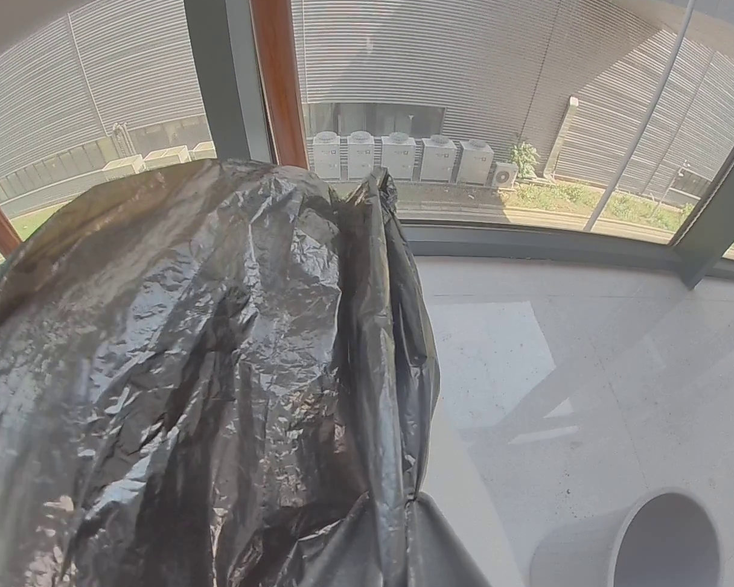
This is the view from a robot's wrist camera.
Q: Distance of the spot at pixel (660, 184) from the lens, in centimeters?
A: roughly 74.5 cm
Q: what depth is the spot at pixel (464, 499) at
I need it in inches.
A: roughly 18.0 in
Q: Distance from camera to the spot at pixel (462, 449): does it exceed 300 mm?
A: yes
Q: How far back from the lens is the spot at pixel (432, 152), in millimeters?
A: roughly 719 mm
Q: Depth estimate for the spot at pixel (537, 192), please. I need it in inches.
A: roughly 31.2 in
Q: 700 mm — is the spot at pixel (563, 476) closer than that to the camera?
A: yes
